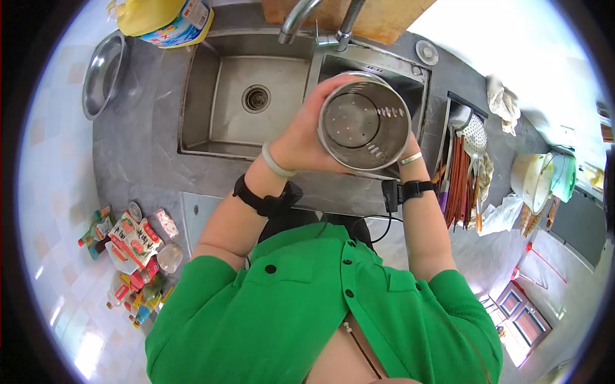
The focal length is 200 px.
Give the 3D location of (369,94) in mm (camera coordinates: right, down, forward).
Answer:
(84, -171, 298)

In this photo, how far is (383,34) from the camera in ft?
1.211

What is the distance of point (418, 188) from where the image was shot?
357mm

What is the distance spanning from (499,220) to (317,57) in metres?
1.044

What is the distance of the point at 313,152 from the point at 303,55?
0.604 meters

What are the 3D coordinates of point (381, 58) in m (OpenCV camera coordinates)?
(0.177, -0.389, 0.445)

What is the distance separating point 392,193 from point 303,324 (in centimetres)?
31.1

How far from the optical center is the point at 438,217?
0.332 m

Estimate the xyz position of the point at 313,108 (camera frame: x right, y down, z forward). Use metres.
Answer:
(-0.007, -0.092, 0.198)

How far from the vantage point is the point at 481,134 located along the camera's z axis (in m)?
0.426

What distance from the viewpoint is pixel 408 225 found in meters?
0.367

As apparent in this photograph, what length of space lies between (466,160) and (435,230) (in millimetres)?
308

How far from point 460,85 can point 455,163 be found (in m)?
0.287

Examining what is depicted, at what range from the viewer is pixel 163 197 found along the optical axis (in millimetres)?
514

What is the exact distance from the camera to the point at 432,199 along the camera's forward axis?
13.80 inches

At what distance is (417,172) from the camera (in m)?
0.376

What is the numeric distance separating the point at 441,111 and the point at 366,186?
341 millimetres

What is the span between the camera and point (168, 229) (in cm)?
54.1
